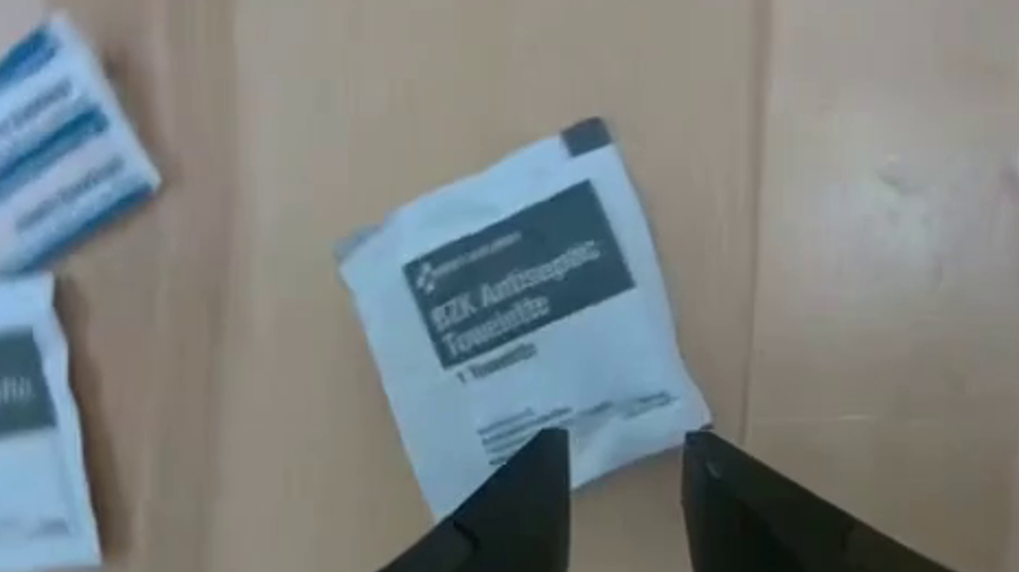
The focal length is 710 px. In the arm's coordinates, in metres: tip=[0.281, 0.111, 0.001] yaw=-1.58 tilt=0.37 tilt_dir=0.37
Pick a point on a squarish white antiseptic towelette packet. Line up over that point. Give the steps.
Squarish white antiseptic towelette packet: at (524, 332)
Spot straight below the gripper: (630, 448)
Offset right in the image ≈ -0.018 m
Offset up in the image ≈ 0.019 m
Image right, in the arm's axes = (cos(yaw), sin(yaw)) = (cos(-1.58), sin(-1.58)) = (-0.009, -1.000)
Image up, in the arm's axes = (-sin(yaw), cos(yaw)) = (1.000, -0.009)
Move = offset right × image right + offset up × image up = -0.018 × (-0.009, -1.000) + 0.019 × (1.000, -0.009) = (0.019, 0.018) m
Goal = tip + move = (0.281, 0.111) + (0.019, 0.018) = (0.300, 0.129) m
Distance to move = √(0.019² + 0.018²) = 0.026 m
Lined up before moving (within 0.02 m)? 0.026 ≥ 0.02, so no
